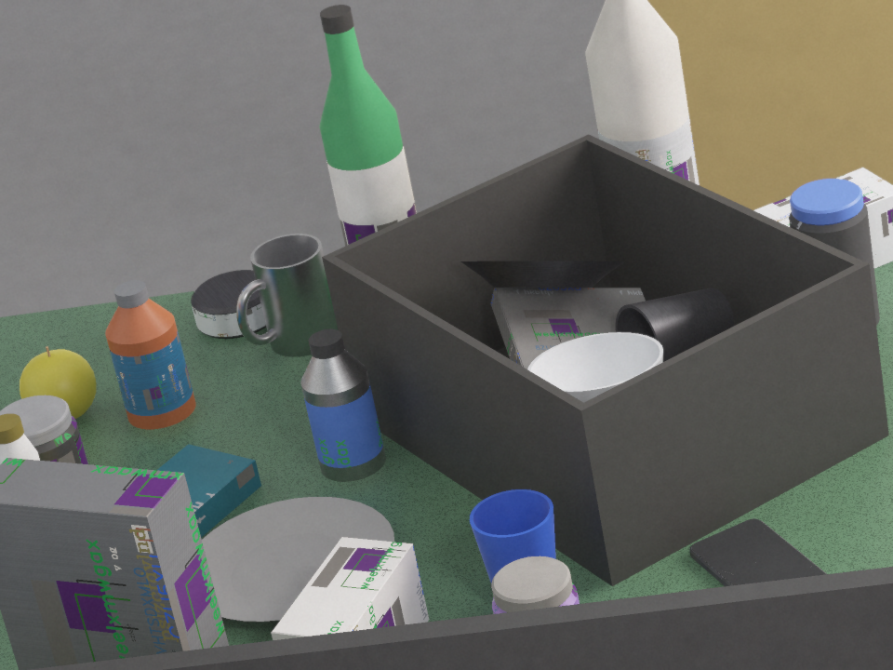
Input: distance camera the box at x=358, y=591
Measure in m.
Output: Roughly 2.24 meters.
Input: How much further from the lens than the spot at x=228, y=412 is the spot at x=48, y=107 (m)?
Output: Roughly 2.85 meters.
Input: Between the can at x=223, y=304 and the spot at x=779, y=552, which is at greater depth?
Output: The can at x=223, y=304.
Input: Quick one: depth of the bottle at x=148, y=360 (m)?
Output: Roughly 2.63 meters.
Input: I need to know which of the spot at x=538, y=463 and the spot at x=151, y=32 is farther from the camera.
Output: The spot at x=151, y=32.
Input: Give an estimate of the distance between the can at x=223, y=304 and the bottle at x=148, y=360. Measure in m.
Output: Roughly 0.17 meters.
